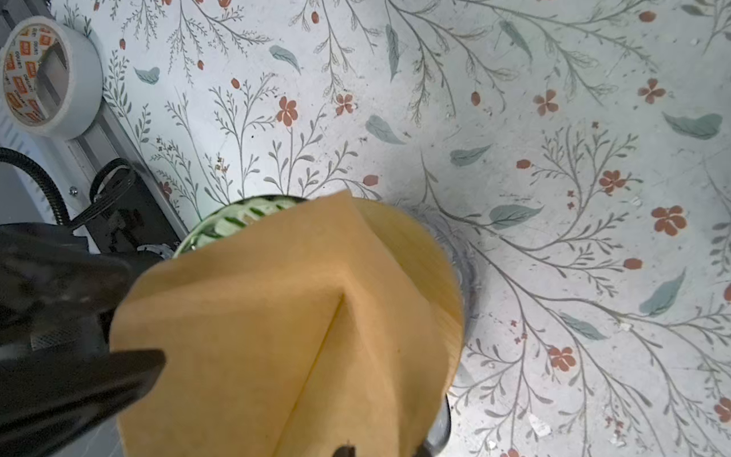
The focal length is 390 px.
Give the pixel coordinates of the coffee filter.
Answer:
[269,358]

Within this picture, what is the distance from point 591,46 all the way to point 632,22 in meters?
0.023

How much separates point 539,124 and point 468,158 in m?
0.046

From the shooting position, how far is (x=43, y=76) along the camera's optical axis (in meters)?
0.384

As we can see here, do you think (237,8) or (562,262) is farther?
(237,8)

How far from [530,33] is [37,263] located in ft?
0.840

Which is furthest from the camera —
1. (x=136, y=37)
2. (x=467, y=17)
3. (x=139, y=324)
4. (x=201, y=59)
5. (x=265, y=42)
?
(x=136, y=37)

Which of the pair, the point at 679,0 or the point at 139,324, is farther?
the point at 679,0

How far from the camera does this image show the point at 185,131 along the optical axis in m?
0.328

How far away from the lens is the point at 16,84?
37.1cm

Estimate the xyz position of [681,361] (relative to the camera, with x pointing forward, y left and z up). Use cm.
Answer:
(20.9, -18.1, -7.1)

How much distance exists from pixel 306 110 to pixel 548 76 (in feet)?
0.539

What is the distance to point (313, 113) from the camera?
11.32 inches

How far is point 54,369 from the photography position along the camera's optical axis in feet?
0.217

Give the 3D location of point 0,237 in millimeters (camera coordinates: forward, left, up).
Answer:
(73, 67, -2)

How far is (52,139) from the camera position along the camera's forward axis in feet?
1.260

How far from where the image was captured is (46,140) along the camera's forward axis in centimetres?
38.7

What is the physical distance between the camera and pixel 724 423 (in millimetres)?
202
